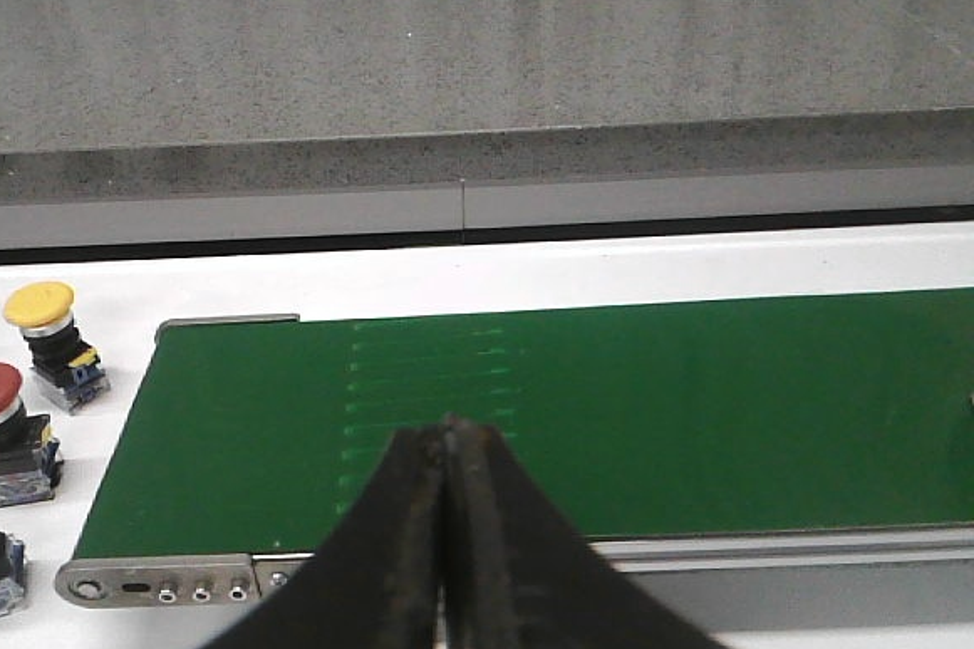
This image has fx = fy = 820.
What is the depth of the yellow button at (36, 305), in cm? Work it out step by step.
True span: about 3.6 cm
Edges: (5, 305), (71, 305)
Apparent span = 71 - 5 = 66 px
Distance from the camera = focal length * true span / apparent span = 820 * 3.6 / 66 = 44.7 cm
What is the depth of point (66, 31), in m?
0.75
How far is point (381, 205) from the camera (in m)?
0.61
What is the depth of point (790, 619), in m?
0.37
